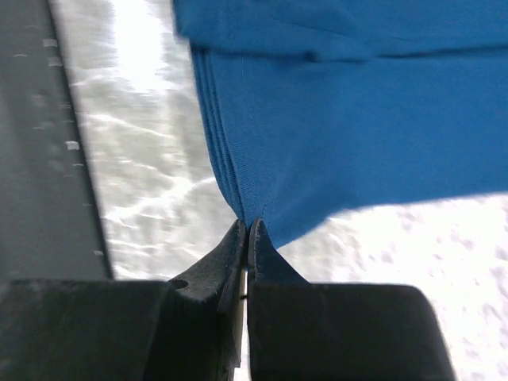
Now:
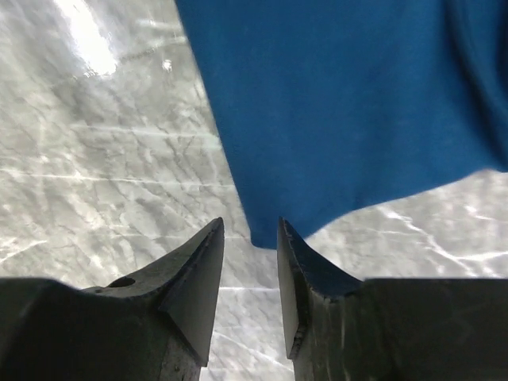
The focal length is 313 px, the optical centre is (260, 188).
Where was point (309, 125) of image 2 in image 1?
out of view
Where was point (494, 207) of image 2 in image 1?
out of view
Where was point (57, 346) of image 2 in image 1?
on the gripper
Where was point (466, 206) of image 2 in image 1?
out of view
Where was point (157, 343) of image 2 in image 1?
on the gripper
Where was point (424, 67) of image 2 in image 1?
out of view
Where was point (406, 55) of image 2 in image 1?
out of view
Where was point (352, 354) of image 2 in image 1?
on the gripper
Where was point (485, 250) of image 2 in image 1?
out of view
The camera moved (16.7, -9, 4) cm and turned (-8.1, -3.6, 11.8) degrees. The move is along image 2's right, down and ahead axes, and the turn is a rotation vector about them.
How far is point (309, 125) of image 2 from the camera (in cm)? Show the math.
Match in image 1: out of view, so can't triangulate
Estimated depth ≈ 17.1 cm
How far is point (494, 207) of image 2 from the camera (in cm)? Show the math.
Match in image 1: out of view, so can't triangulate
Estimated depth ≈ 21.6 cm
